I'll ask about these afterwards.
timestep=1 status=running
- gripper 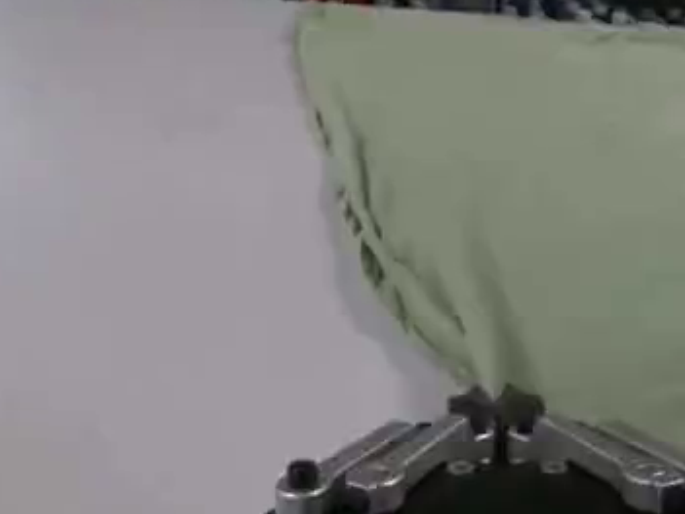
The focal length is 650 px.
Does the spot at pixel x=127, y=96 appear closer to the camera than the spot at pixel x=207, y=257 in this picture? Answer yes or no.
No
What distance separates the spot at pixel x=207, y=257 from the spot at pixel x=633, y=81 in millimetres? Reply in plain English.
Close to 378 millimeters.
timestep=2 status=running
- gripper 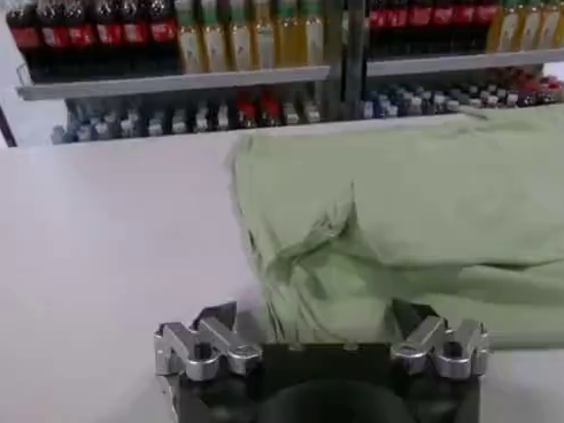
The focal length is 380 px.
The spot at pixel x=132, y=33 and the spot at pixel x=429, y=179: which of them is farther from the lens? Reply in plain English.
The spot at pixel x=132, y=33 is farther.
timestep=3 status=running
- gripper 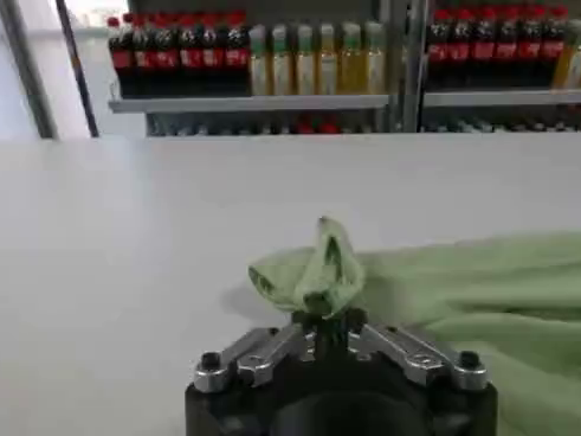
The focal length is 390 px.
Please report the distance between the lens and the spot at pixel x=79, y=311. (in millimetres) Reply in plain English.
Its depth is about 249 millimeters.
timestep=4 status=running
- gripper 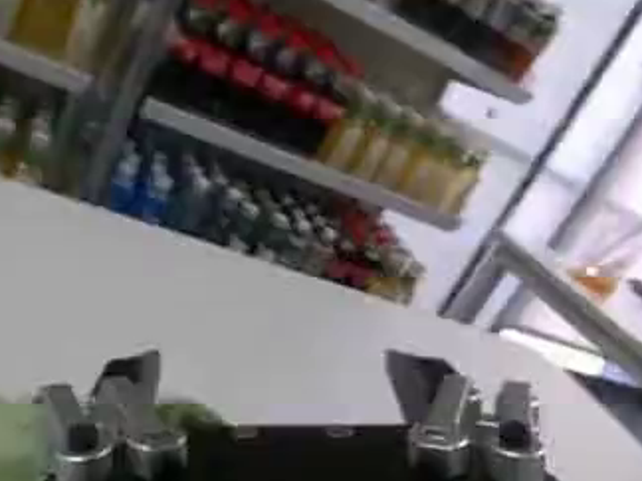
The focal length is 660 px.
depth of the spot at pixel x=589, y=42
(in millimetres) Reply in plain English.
Close to 2399 millimeters.
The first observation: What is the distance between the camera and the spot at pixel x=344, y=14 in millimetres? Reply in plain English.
Roughly 556 millimeters from the viewpoint.
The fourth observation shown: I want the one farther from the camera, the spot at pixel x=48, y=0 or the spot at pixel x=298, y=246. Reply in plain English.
The spot at pixel x=298, y=246, I'd say.
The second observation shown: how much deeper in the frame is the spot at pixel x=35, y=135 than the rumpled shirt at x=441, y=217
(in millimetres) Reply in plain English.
The spot at pixel x=35, y=135 is 1236 millimeters farther back.
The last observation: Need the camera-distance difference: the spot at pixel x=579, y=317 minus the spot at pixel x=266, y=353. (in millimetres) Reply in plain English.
Approximately 881 millimeters.
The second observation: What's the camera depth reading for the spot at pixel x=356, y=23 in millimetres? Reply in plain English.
Maybe 998 millimeters.
